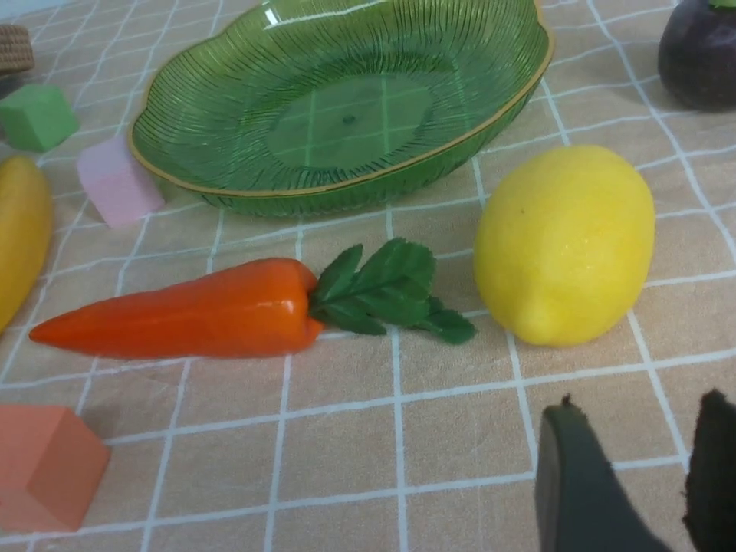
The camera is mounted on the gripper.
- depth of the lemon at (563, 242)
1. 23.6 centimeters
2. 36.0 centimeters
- 1.
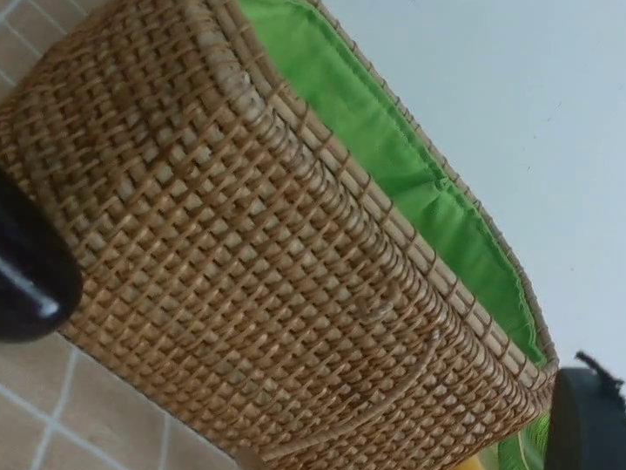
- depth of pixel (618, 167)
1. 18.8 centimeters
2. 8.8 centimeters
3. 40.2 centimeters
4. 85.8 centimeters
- 4.
